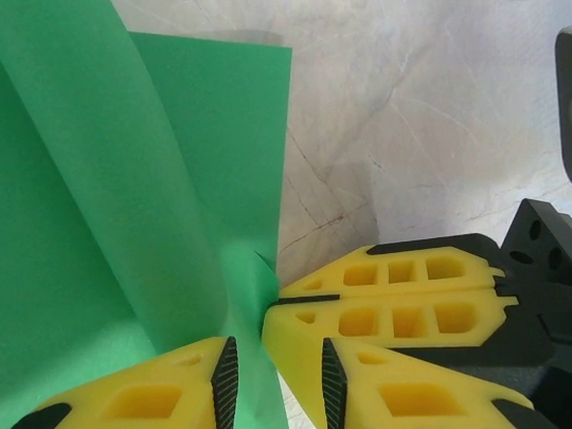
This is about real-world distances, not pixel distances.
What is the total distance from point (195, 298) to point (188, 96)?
4.6 cm

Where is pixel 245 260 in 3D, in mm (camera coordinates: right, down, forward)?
(-12, 13, 117)

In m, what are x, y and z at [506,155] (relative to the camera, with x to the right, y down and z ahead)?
(0.111, -0.030, 0.210)

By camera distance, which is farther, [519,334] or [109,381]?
[519,334]

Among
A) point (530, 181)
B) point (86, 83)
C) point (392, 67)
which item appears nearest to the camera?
point (86, 83)

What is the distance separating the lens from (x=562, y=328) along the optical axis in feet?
0.310

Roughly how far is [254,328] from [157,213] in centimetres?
5.8

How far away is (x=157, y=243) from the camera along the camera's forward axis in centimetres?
8.3

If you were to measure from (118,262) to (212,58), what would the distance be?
5.1 centimetres

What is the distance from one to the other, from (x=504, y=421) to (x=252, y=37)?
0.303 ft

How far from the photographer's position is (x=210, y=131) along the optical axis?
0.101m

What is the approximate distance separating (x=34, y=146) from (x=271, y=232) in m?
0.065

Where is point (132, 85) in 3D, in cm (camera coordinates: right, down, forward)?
(-2.7, -2.3, 7.1)

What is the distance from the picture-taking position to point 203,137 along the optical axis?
100 millimetres

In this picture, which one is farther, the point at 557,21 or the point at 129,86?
the point at 557,21

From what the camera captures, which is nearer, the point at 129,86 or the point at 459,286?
the point at 129,86

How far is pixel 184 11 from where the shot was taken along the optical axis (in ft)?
0.292

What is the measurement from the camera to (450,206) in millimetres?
187

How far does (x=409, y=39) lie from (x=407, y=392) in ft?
0.376

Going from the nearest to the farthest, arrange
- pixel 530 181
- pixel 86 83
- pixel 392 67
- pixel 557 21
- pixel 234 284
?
1. pixel 86 83
2. pixel 234 284
3. pixel 392 67
4. pixel 557 21
5. pixel 530 181

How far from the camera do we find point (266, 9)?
0.333 feet

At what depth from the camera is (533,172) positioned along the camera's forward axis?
0.236 metres

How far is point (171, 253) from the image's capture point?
0.279 ft
